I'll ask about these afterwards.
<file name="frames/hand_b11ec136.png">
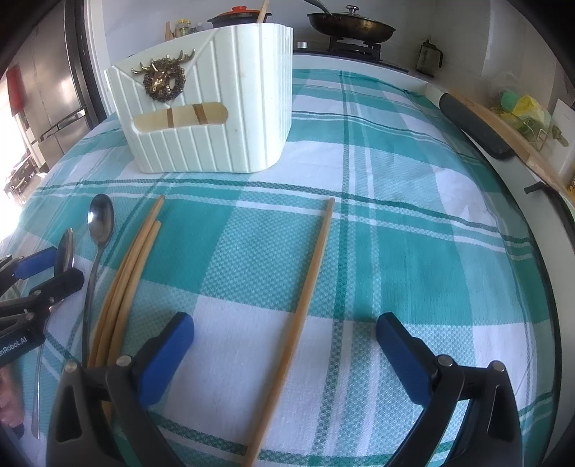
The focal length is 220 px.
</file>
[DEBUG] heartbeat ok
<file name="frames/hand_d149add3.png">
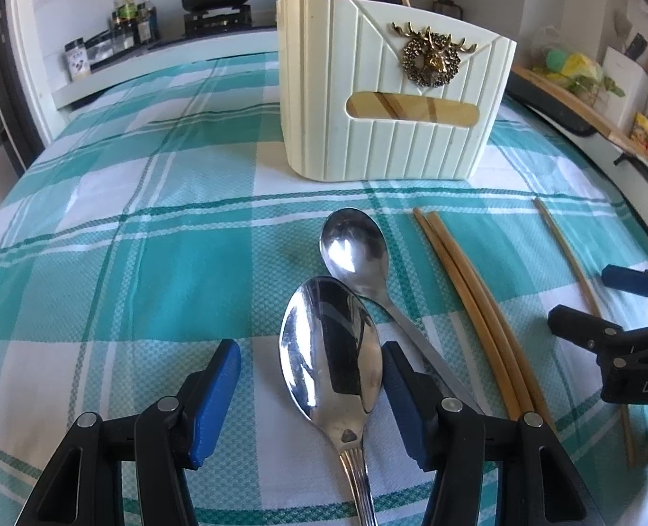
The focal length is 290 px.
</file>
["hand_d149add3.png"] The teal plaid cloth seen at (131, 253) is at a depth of 0.15 m.
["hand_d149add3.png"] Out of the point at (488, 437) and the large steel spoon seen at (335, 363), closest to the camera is the point at (488, 437).
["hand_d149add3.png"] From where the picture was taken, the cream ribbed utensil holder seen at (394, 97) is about 0.15 m away.
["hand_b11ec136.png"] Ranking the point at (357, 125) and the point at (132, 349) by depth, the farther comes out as the point at (357, 125).
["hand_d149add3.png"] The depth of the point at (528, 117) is 0.39 m.
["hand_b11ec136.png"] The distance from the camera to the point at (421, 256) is 0.13 m.
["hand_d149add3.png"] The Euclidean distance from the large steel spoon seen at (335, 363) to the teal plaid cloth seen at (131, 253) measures 0.14 m.
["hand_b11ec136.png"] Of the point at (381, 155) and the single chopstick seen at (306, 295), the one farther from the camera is the point at (381, 155).
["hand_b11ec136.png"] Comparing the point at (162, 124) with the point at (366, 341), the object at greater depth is the point at (162, 124).
